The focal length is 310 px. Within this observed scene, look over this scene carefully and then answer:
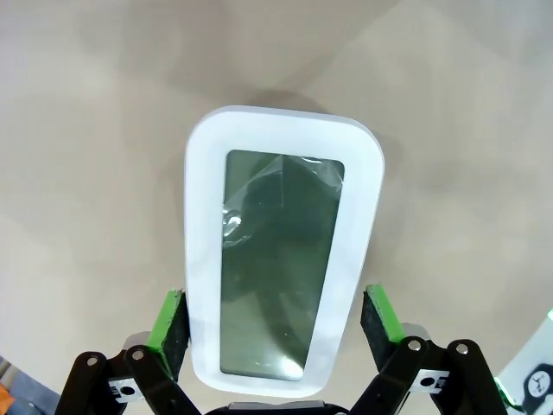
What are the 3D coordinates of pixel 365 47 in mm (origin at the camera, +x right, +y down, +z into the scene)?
(42, -77, 129)

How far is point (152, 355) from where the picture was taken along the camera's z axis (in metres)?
0.091

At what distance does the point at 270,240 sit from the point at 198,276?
33 millimetres

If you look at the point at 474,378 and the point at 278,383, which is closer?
the point at 474,378

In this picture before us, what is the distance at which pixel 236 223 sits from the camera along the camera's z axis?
0.112m

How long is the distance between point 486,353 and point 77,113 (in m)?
0.338

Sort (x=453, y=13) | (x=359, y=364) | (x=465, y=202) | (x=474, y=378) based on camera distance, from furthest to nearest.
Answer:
(x=359, y=364) → (x=465, y=202) → (x=453, y=13) → (x=474, y=378)

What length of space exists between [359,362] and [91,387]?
179 mm

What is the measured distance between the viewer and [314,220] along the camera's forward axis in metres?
0.111

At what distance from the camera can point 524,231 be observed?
161mm

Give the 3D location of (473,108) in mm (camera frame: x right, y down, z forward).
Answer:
(103, -54, 136)

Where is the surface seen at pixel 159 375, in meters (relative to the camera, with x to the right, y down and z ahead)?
(-0.035, 0.050, 0.082)

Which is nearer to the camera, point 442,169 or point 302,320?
point 302,320

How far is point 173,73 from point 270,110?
0.067 metres

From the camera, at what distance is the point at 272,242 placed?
0.375ft

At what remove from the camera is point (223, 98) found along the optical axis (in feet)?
0.455

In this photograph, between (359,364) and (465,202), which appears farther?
(359,364)

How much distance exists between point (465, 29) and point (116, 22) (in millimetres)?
178

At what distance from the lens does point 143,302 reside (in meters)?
0.182

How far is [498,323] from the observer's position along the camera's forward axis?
190 millimetres

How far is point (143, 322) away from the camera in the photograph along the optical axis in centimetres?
18.9

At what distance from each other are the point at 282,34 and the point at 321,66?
23 millimetres

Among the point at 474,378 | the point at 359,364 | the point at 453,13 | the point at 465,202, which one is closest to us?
the point at 474,378
